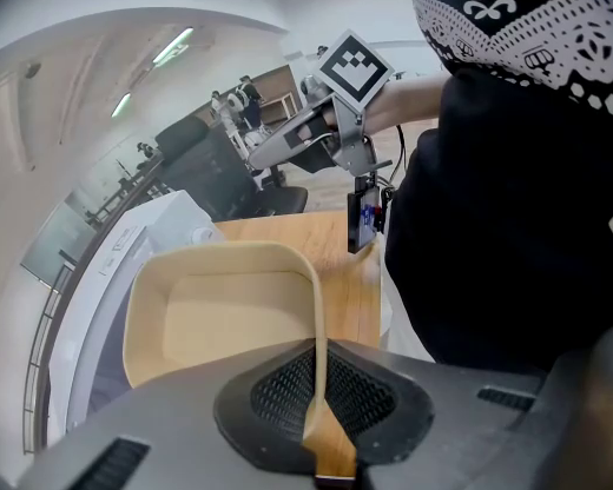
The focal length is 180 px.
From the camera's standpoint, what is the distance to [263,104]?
3641 millimetres

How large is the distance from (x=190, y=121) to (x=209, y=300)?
1.216 meters

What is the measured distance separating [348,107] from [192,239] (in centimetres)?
28.5

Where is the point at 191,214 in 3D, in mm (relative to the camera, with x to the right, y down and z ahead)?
(-189, -51, 267)

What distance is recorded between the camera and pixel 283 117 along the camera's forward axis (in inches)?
152.19

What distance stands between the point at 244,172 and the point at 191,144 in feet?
1.410

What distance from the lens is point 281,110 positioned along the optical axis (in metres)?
3.733

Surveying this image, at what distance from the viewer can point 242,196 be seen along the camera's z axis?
128.4 centimetres

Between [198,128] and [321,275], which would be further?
[198,128]

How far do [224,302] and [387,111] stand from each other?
26.7cm

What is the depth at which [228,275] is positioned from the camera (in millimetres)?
163

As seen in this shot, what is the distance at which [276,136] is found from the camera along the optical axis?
18.5 centimetres

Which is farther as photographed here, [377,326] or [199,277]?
[377,326]

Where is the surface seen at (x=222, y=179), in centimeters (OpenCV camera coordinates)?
(-57.2, -44.7, 112.8)

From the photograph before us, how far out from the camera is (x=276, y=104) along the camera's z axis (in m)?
3.635

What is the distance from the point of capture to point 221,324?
0.497 feet

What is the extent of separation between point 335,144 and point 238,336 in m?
0.243

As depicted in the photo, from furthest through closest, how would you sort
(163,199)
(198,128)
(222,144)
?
(222,144)
(198,128)
(163,199)

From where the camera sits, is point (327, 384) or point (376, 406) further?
point (327, 384)

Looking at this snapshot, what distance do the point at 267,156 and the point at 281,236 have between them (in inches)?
11.81

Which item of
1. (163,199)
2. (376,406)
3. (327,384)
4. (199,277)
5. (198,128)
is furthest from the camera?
(198,128)

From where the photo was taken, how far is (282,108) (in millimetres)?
3712

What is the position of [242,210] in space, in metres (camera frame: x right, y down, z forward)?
(-0.463, -0.253, 1.248)
